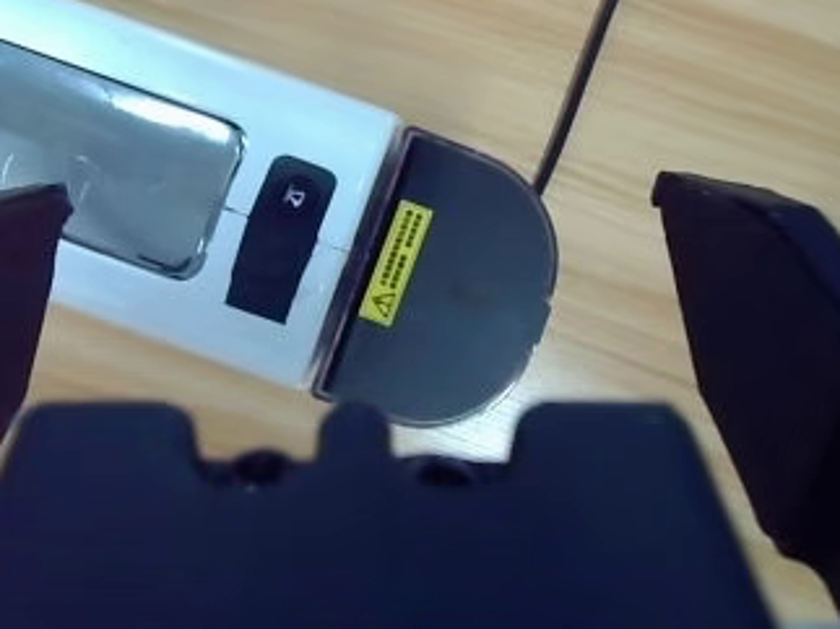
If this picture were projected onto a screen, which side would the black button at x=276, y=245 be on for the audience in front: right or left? Left
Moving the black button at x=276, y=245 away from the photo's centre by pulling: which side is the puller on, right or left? Left
